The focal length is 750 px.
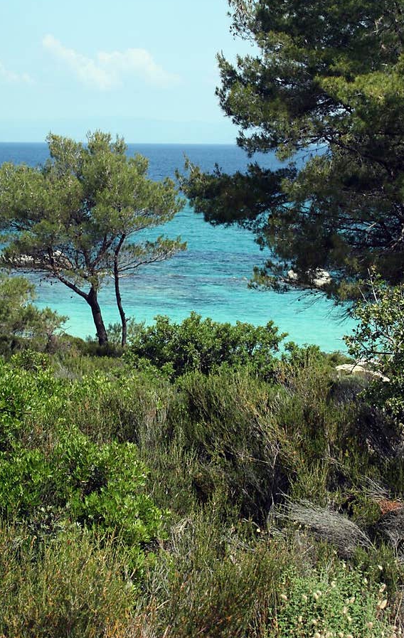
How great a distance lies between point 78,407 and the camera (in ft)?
26.5

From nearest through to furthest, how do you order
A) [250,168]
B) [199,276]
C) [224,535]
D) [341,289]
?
[224,535], [341,289], [250,168], [199,276]

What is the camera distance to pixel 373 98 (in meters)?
12.1

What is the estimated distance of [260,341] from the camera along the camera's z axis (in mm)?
12748

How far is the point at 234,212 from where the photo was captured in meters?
15.1

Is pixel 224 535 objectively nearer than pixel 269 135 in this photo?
Yes

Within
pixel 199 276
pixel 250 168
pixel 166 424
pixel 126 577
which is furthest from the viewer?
pixel 199 276

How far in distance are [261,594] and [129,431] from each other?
317 centimetres

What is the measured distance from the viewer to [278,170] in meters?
15.5

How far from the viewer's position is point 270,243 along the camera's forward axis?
1432 centimetres

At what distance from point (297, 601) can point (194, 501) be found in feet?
5.95

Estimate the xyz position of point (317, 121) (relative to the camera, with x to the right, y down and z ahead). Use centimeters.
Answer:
(220, -376, 1435)

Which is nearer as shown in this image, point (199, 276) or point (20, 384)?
point (20, 384)

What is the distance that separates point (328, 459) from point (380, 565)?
1.34 meters

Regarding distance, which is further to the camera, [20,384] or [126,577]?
[20,384]

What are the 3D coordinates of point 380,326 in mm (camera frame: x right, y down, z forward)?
(1829, 74, 7716)

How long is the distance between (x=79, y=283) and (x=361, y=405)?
52.0 ft

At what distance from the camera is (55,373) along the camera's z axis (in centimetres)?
1349

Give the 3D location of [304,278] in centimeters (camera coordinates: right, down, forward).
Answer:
(196, -77, 1431)

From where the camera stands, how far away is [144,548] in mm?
5827

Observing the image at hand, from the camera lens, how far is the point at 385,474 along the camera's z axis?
7.11 meters

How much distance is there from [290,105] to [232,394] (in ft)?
27.2

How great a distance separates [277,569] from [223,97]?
12096mm
